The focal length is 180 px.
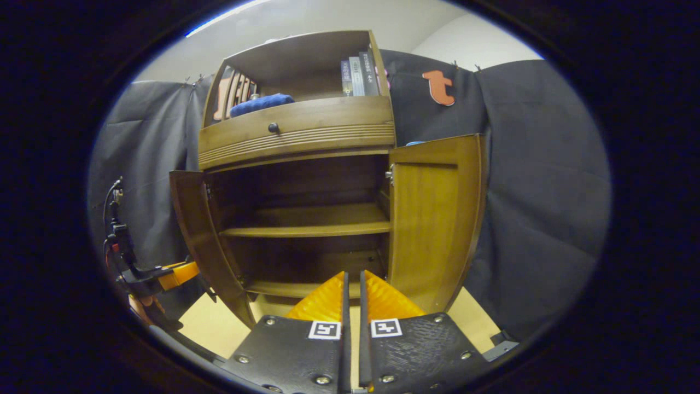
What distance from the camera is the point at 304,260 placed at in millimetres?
740

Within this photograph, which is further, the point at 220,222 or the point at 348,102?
the point at 220,222

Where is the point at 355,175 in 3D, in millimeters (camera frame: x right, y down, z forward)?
(21, -115, 697)

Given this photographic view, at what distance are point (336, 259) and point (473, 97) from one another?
131.9 cm

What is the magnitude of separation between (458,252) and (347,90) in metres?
0.56

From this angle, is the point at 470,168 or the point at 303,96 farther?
the point at 303,96

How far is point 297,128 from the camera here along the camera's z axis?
0.35m

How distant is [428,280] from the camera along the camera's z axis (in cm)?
23.9

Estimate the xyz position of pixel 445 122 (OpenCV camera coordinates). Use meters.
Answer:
(0.516, -0.480, 0.756)

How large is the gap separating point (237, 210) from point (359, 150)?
1.625ft

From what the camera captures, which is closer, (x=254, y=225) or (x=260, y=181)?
(x=254, y=225)

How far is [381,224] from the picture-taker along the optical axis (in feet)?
1.50

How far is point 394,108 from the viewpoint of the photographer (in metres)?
0.75

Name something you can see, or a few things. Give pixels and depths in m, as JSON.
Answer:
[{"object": "blue cloth", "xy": [261, 104], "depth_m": 0.352}, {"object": "brown wooden shoe cabinet", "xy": [298, 137], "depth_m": 0.354}, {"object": "bare shelf", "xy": [311, 225], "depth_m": 0.487}, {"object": "knob", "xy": [273, 128], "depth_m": 0.334}]

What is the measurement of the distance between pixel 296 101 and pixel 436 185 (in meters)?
0.76

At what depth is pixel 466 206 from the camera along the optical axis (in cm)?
15.5

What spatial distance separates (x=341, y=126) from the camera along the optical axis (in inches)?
13.96

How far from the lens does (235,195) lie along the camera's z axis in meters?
0.54
